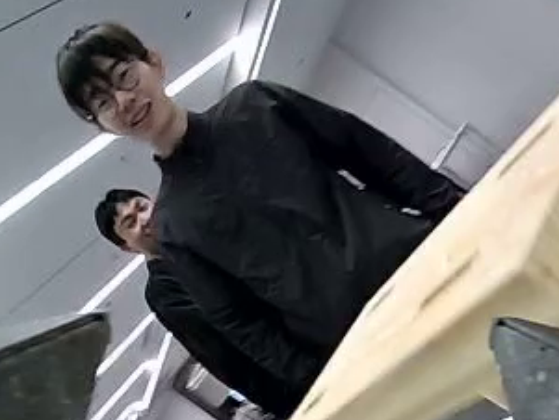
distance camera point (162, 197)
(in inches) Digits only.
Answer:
44
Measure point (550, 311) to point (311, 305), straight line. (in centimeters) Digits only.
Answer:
93
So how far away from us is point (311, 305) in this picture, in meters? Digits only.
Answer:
1.03
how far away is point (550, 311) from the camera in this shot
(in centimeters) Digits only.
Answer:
11
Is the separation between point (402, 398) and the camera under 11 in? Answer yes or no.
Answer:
yes
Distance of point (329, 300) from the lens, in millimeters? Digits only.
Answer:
1018
